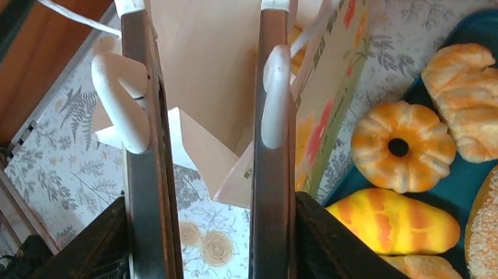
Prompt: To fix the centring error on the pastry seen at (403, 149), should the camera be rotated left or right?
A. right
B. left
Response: A.

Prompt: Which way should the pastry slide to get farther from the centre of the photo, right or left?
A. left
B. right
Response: B.

